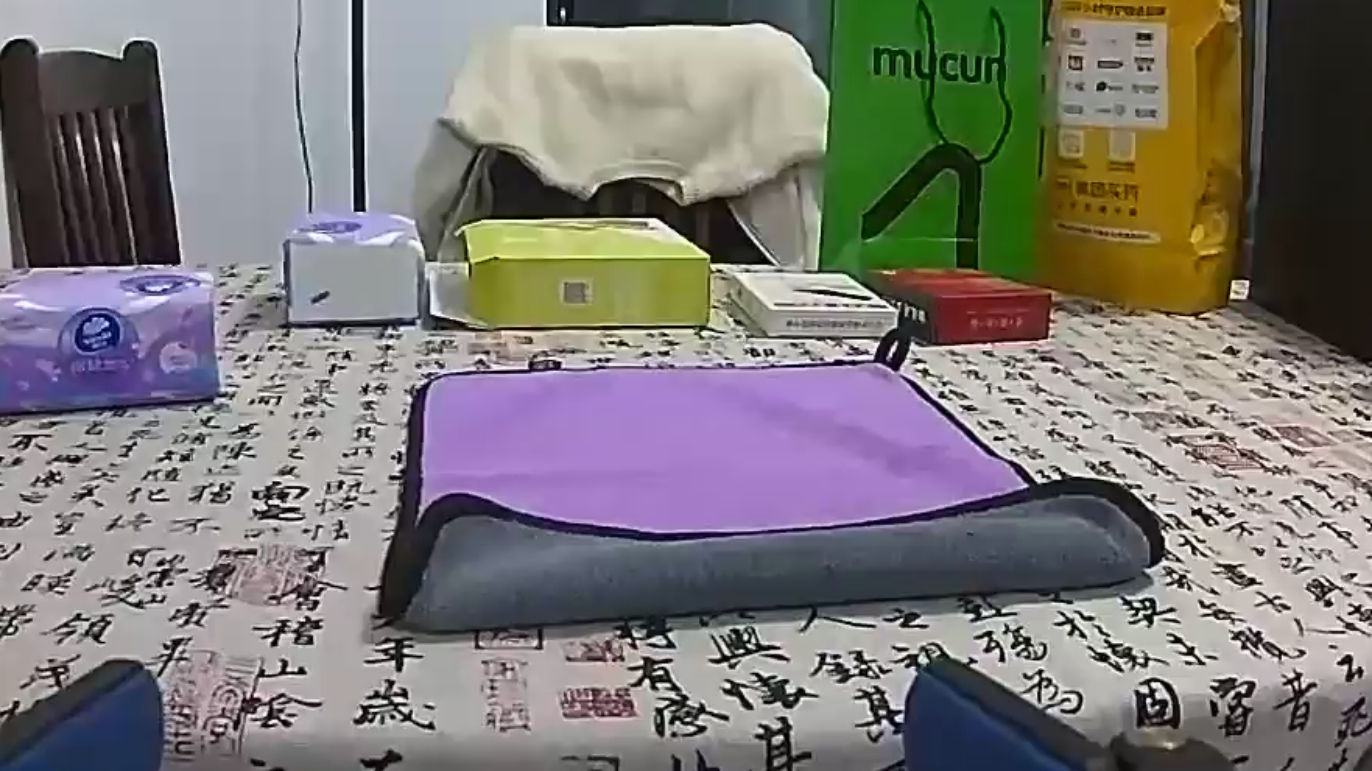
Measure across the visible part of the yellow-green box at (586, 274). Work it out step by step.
Real span ≈ 17.4 cm
Edge pixels: (463, 274), (710, 274)
Span in pixels = 710 - 463 = 247 px
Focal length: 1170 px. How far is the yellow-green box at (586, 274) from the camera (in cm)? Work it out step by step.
Distance from the camera = focal length × real span / span in pixels = 1170 × 17.4 / 247 = 82.4 cm
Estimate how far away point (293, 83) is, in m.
2.064
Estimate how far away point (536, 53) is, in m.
1.723
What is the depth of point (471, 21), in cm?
222.6
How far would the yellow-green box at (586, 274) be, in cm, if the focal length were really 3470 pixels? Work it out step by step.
Distance from the camera = focal length × real span / span in pixels = 3470 × 17.4 / 247 = 244.4 cm
